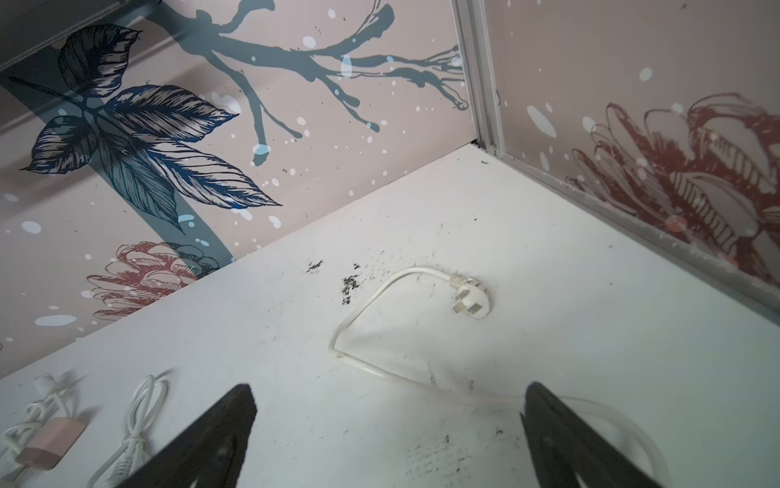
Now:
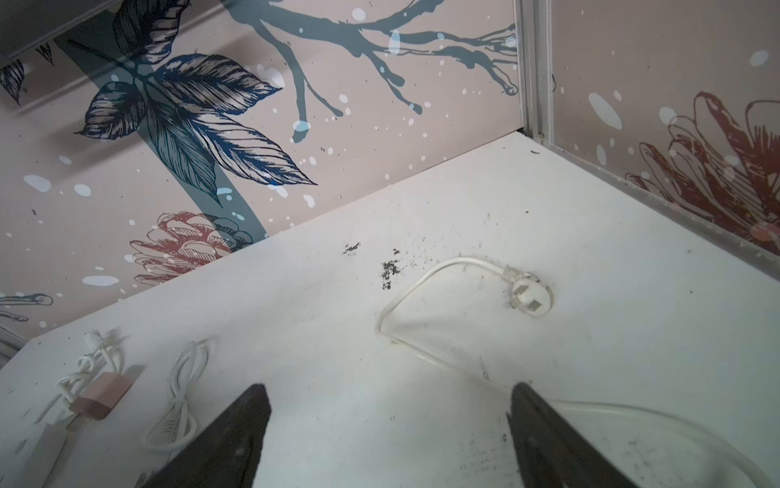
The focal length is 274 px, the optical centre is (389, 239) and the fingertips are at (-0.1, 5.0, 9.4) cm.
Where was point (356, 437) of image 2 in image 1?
[310, 455]
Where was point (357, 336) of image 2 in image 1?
[315, 354]
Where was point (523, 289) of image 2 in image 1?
[465, 294]
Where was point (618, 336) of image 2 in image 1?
[549, 331]
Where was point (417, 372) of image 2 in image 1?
[369, 384]
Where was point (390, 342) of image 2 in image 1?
[338, 357]
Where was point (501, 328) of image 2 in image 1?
[449, 332]
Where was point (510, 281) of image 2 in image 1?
[456, 287]
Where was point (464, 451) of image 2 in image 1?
[411, 456]
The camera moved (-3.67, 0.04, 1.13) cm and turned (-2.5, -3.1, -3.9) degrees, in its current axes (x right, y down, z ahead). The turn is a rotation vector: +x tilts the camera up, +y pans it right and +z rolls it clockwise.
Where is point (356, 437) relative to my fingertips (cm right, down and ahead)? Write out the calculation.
Same point in image 1: (310, 455)
Lens distortion: small
Without the rotation = (310, 455) rotated by (2.5, 3.1, 3.9) degrees = (315, 428)
Parallax in x = 315 - 356 = -41 px
Pixels from centre = 315 - 389 = -74 px
Depth = (focal length * move right - pixels from centre * move ahead) / parallax = (274 * (-3.67) - (-74) * 1.13) / (-41) = (-1005.58 - (-83.62)) / (-41) = -921.96 / (-41) = 22.5 cm
Right of the camera ≈ -2.7 cm
Down from the camera ≈ 15.2 cm
Offset = (right, down, depth) - fingertips = (-2.7, 15.2, 22.5) - (-0.1, 5.0, 9.4) = (-2.6, 10.2, 13.1) cm
Between the fingers? no
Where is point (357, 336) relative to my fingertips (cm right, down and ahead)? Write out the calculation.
Same point in image 1: (315, 354)
Lens distortion: small
Without the rotation = (315, 354) rotated by (2.5, 3.1, 3.9) degrees = (325, 334)
Parallax in x = 325 - 357 = -32 px
Pixels from centre = 325 - 389 = -64 px
Depth = (focal length * move right - pixels from centre * move ahead) / parallax = (274 * (-3.67) - (-64) * 1.13) / (-32) = (-1005.58 - (-72.32)) / (-32) = -933.26 / (-32) = 29.2 cm
Right of the camera ≈ -3.4 cm
Down from the camera ≈ 9.7 cm
Offset = (right, down, depth) - fingertips = (-3.4, 9.7, 29.2) - (-0.1, 5.0, 9.4) = (-3.3, 4.7, 19.8) cm
Between the fingers? no
